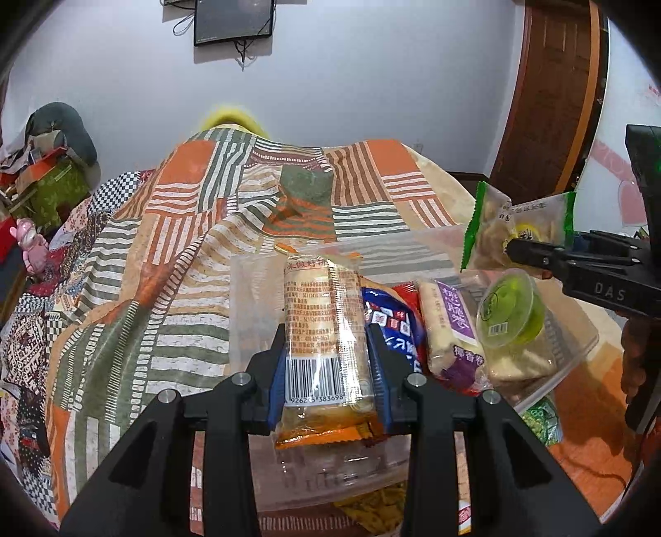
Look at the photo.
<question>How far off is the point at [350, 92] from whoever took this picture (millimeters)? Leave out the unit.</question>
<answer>1235</answer>
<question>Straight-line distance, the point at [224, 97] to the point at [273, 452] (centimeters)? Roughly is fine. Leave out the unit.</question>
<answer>148</answer>
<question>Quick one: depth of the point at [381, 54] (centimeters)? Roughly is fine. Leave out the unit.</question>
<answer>108</answer>
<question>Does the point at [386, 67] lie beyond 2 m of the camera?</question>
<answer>no</answer>
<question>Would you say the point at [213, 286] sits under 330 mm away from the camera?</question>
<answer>yes</answer>
